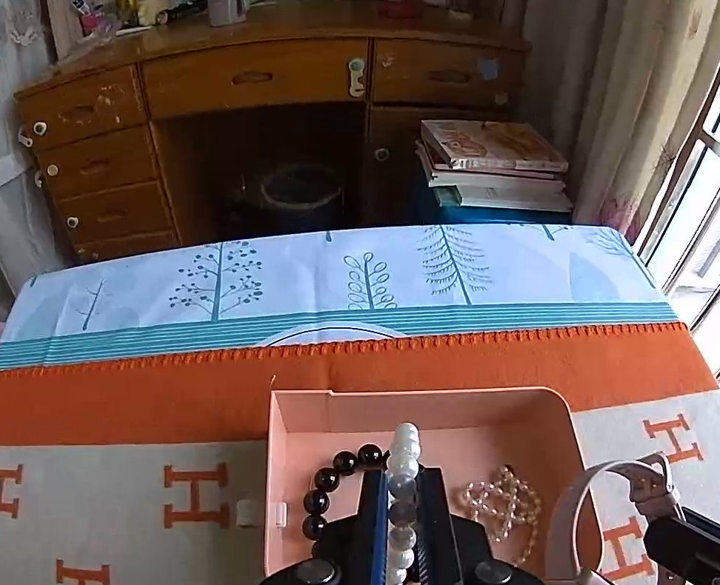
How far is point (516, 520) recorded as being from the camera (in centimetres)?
23.4

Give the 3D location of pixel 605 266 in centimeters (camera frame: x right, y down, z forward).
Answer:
(24.8, -3.4, 41.8)

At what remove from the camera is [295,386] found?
1.024 feet

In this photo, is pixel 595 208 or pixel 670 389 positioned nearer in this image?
pixel 670 389

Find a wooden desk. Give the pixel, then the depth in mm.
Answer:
(263, 119), 1272 mm

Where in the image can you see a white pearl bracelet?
(404,460)

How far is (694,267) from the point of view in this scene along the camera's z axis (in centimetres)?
73.9

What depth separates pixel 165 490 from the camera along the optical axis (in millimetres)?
256

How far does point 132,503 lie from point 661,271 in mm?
1050

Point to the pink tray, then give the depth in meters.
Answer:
[426,402], 0.263 meters

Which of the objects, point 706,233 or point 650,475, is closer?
point 650,475

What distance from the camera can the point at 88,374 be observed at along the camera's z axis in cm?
31.8

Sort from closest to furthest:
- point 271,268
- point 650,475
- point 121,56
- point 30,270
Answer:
1. point 650,475
2. point 271,268
3. point 121,56
4. point 30,270

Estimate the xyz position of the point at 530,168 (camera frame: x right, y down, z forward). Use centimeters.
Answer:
(30.5, -23.6, 77.5)

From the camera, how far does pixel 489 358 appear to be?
33.2 centimetres

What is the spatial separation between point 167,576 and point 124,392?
0.144 m

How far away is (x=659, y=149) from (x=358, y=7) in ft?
2.875

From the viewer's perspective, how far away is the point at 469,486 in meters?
0.251

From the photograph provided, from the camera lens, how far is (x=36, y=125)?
2.779 ft

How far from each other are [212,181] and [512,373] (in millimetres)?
1213
